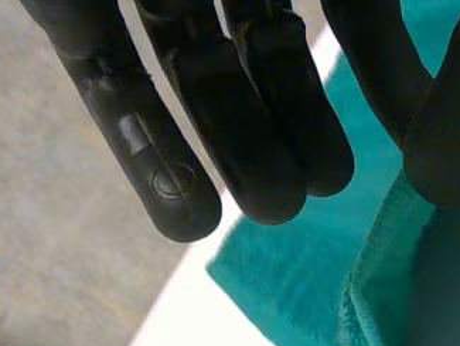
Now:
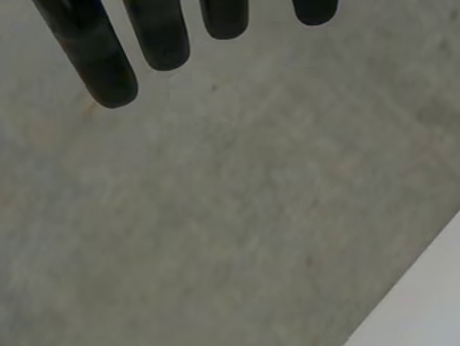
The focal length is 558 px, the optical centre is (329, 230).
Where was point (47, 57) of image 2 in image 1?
out of view
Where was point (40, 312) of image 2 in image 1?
out of view
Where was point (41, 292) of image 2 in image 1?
out of view
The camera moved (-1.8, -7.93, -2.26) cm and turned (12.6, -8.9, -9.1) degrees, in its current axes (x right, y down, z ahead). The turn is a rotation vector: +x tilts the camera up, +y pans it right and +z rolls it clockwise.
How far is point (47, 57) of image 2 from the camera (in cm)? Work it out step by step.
In image 1: out of view, so can't triangulate
Estimated depth: about 61.4 cm
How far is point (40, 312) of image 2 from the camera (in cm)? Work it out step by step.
In image 1: out of view, so can't triangulate
Estimated depth: about 62.9 cm
